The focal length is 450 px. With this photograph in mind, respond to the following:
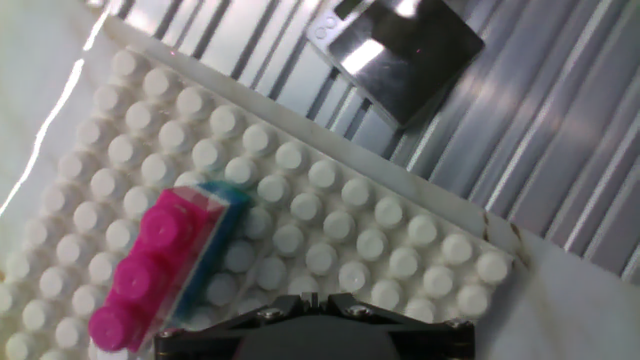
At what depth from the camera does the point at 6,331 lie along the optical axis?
364 millimetres

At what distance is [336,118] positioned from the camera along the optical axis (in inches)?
15.70

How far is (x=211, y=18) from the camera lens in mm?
401

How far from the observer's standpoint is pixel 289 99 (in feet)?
1.316

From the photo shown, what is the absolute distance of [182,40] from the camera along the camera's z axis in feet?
1.319
